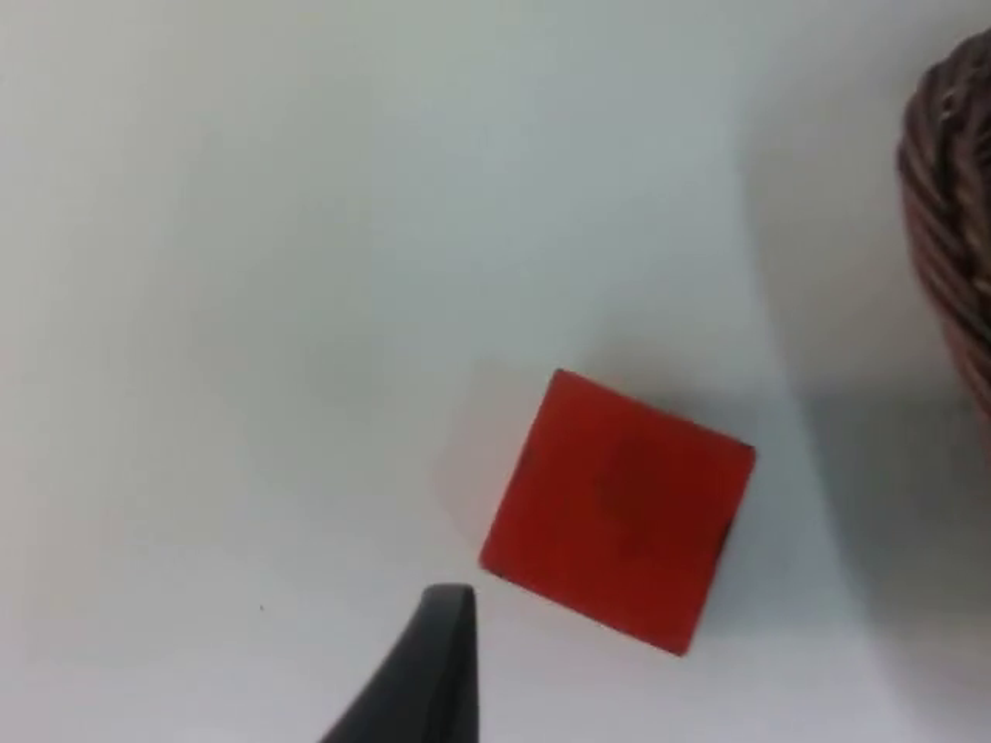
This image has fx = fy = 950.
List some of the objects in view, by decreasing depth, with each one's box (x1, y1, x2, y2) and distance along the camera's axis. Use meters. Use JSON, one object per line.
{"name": "brown woven basket", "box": [898, 31, 991, 423], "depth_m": 0.209}
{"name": "red cube", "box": [480, 370, 756, 655], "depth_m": 0.209}

